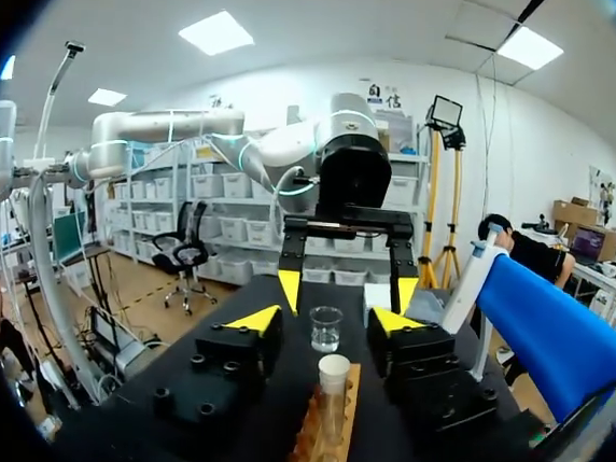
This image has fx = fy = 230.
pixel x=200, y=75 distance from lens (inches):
91.4
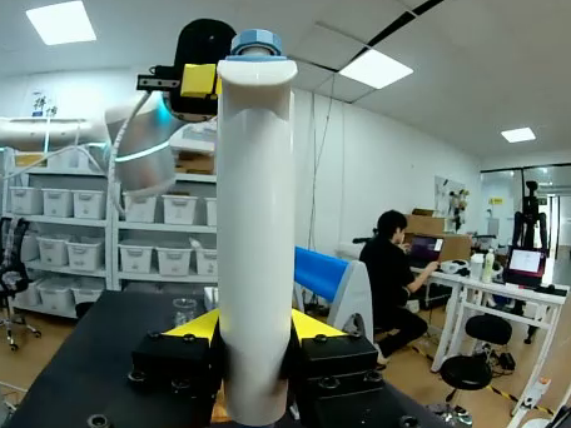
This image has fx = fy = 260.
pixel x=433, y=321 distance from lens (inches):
98.8
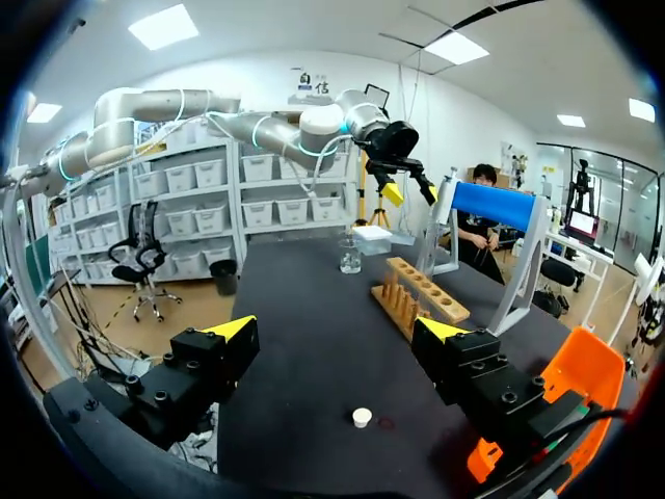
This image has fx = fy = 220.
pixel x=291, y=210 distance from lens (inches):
76.3
